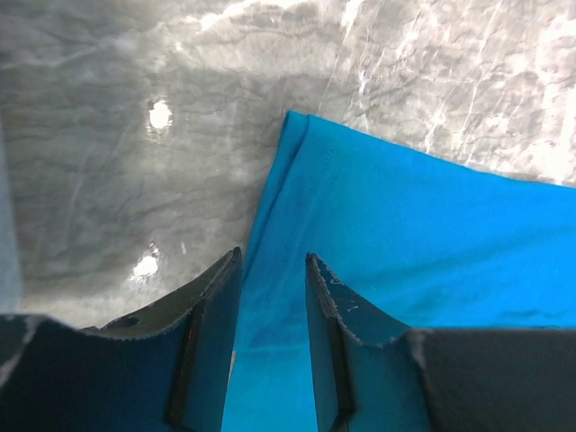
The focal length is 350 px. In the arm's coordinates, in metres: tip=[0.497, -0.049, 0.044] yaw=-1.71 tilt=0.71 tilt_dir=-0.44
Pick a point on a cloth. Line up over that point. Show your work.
Cloth: pixel (448, 245)
Spot straight below the gripper: (261, 242)
Error right in the image ≈ 0.107 m
Error up in the image ≈ -0.007 m
Image right, in the arm's axes = (cos(yaw), sin(yaw)) = (cos(-1.71), sin(-1.71)) = (-0.139, -0.990)
Image up, in the arm's axes = (-sin(yaw), cos(yaw)) = (0.990, -0.139)
Move = error right × image right + error up × image up = 0.107 × (-0.139, -0.990) + (-0.007) × (0.990, -0.139) = (-0.022, -0.105) m
Target = tip + move = (0.497, -0.049) + (-0.022, -0.105) = (0.475, -0.154) m
Distance to move = √((-0.022)² + (-0.105)²) = 0.107 m
Lined up before the move (within 0.02 m)? 0.107 ≥ 0.02, so no
